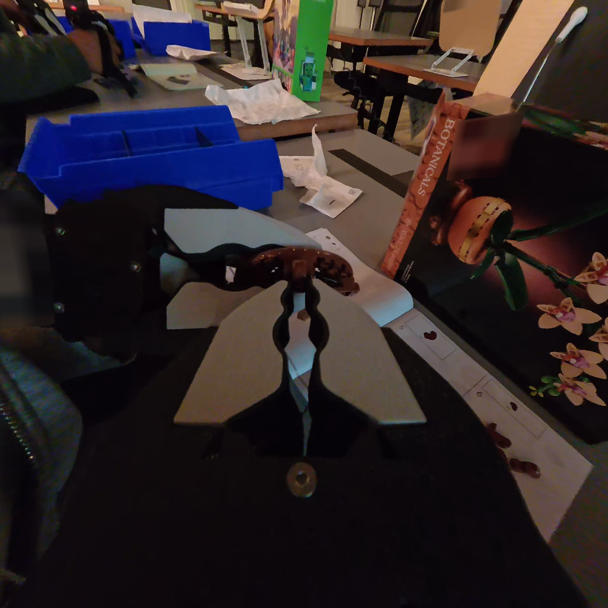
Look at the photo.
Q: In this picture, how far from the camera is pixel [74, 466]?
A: 7.5 in
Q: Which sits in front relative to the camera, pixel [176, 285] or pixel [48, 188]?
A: Pixel [176, 285]
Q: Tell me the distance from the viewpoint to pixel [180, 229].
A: 5.6 in
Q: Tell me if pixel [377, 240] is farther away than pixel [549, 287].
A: Yes
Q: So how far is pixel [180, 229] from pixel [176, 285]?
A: 1.3 in
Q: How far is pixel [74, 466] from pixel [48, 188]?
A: 11.0 in
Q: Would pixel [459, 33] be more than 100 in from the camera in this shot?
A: No
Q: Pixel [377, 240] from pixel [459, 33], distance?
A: 74.4 in
